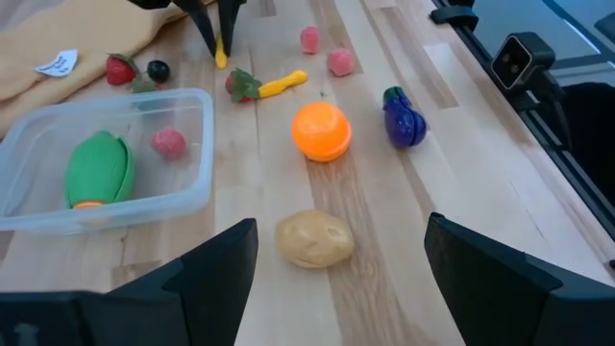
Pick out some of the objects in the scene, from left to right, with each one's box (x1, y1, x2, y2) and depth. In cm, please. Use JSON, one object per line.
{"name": "clear plastic container", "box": [0, 88, 214, 235], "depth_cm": 27.9}
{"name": "beige cloth", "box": [0, 0, 185, 137], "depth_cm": 42.5}
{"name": "green toy corn", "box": [65, 131, 135, 209], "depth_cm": 25.2}
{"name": "red toy strawberry", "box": [107, 54, 139, 86], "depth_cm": 35.9}
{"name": "black toy olive", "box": [147, 60, 170, 84], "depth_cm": 36.2}
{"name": "pink ball", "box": [151, 127, 186, 161], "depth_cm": 29.2}
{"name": "red toy strawberry", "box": [225, 68, 261, 103], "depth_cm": 33.4}
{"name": "brown toy potato", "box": [276, 210, 355, 268], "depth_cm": 22.4}
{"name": "orange toy fruit", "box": [292, 102, 352, 162], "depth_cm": 27.0}
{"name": "pink ball", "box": [300, 26, 319, 54], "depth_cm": 38.1}
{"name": "pink ball", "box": [327, 48, 355, 77], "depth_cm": 35.8}
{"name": "purple toy eggplant", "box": [382, 86, 427, 147], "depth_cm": 28.4}
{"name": "black camera", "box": [491, 33, 555, 90], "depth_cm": 31.3}

